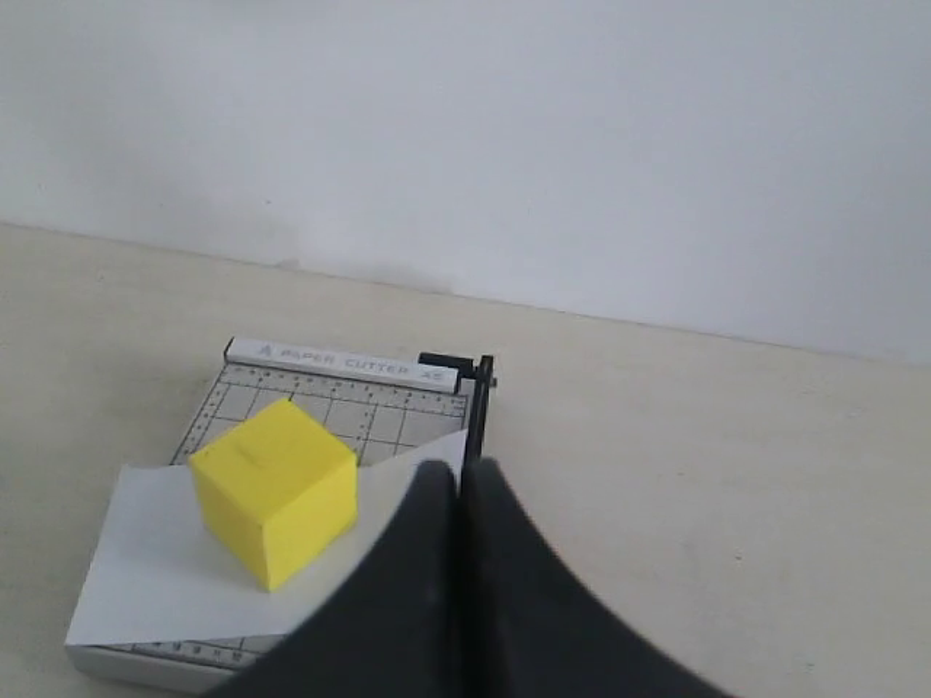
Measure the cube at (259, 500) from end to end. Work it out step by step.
True size ≈ 8.4 cm
Endpoints: (218, 537), (333, 436)
Apparent size = √((333 - 218)² + (537 - 436)²) = 153 px
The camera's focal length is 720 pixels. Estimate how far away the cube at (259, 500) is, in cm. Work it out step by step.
Distance = focal length × true size / apparent size = 720 × 8.4 / 153 = 39.5 cm
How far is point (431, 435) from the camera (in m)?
0.471
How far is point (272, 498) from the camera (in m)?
0.358
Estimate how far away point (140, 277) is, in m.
0.632
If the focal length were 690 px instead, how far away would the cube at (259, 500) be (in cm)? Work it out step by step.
Distance = focal length × true size / apparent size = 690 × 8.4 / 153 = 37.9 cm
